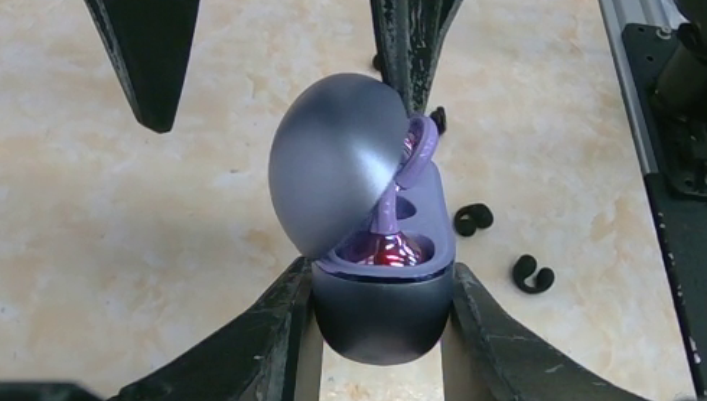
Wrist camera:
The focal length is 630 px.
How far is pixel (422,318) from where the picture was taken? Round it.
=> The estimated depth of pixel (422,318) from the camera is 11 cm.
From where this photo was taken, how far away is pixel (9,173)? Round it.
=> Looking through the camera, pixel (9,173) is about 41 cm away.
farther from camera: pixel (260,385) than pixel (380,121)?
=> No.
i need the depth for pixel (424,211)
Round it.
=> In camera coordinates, pixel (424,211) has a depth of 12 cm.
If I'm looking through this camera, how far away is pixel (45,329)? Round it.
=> Along the camera's viewing axis, pixel (45,329) is 35 cm out.
